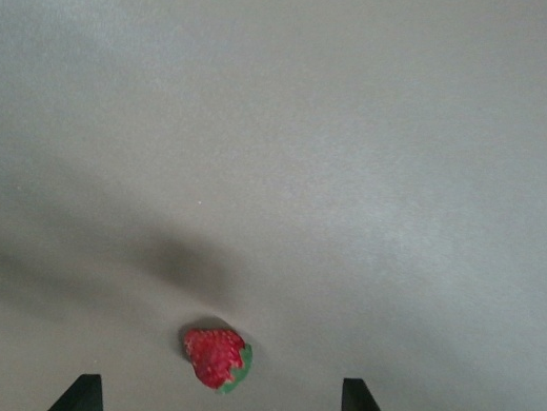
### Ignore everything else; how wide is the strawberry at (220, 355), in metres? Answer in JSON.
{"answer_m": 0.032}

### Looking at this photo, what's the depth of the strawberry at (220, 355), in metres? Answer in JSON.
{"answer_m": 0.206}

